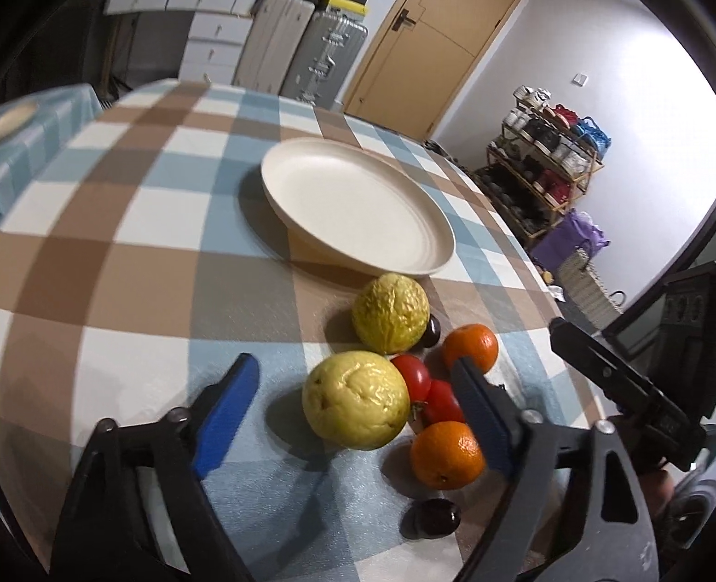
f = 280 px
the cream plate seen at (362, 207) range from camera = 27.2 cm
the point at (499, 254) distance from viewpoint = 37.6 cm
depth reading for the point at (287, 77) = 129.6 cm
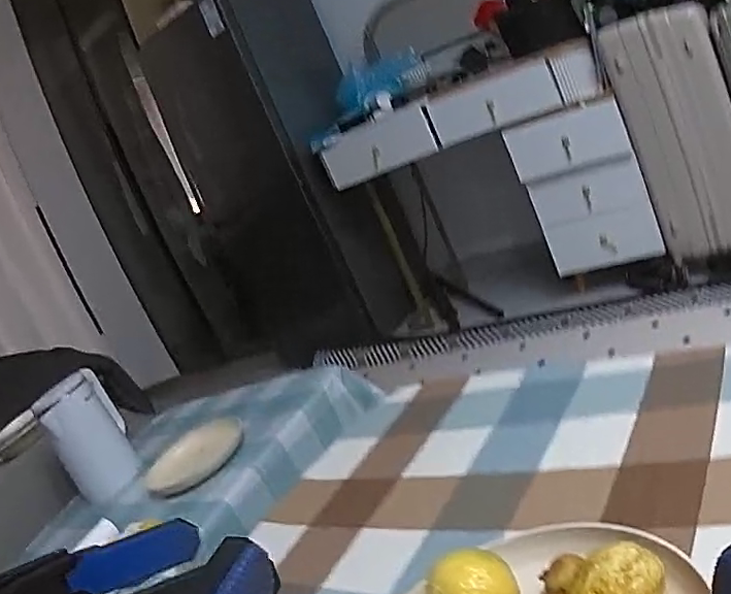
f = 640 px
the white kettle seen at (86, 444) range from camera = 113.3 cm
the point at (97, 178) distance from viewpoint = 293.1 cm
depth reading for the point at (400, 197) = 249.9 cm
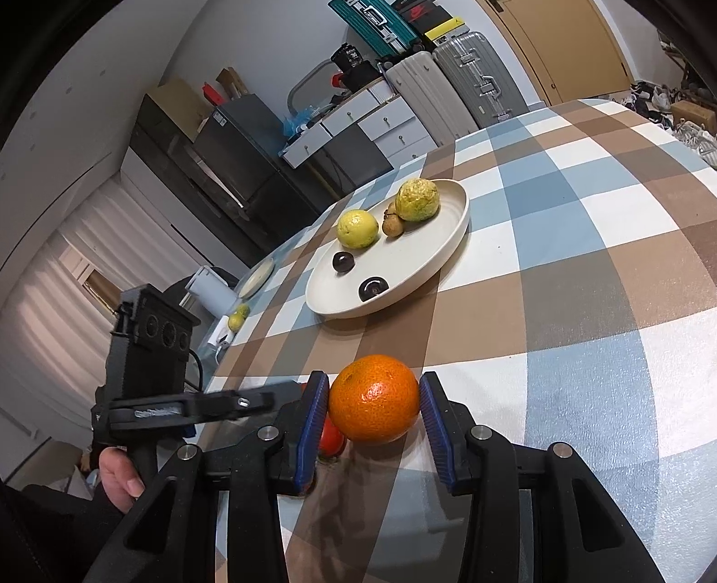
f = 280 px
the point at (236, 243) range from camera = 292.1 cm
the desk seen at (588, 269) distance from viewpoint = 12.8 cm
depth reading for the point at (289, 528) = 13.4 cm
